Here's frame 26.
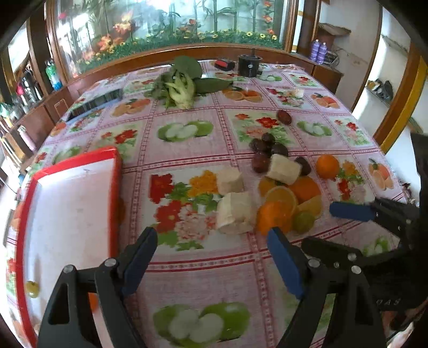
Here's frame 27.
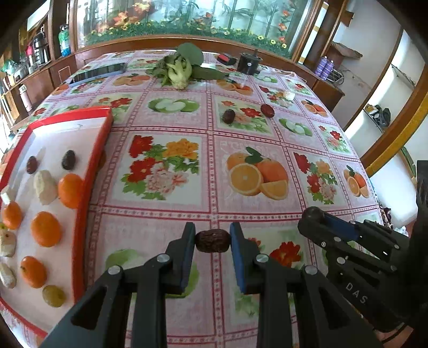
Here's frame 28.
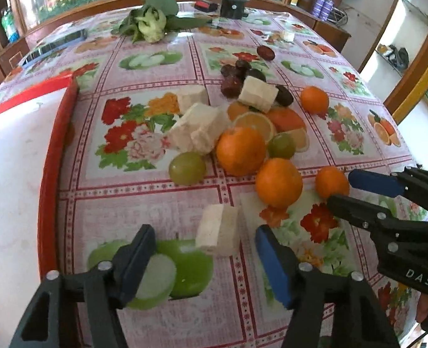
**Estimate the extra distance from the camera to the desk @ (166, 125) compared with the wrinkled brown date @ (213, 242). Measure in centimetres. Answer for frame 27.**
About 10.8 centimetres.

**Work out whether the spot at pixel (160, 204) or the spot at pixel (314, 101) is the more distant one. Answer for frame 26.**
The spot at pixel (314, 101).

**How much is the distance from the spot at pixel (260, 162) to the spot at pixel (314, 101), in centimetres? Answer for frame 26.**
About 31.1 centimetres.

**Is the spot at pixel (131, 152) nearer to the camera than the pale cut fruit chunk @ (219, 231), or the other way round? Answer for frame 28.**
The pale cut fruit chunk @ (219, 231).

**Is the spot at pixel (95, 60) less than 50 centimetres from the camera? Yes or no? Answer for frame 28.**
Yes.

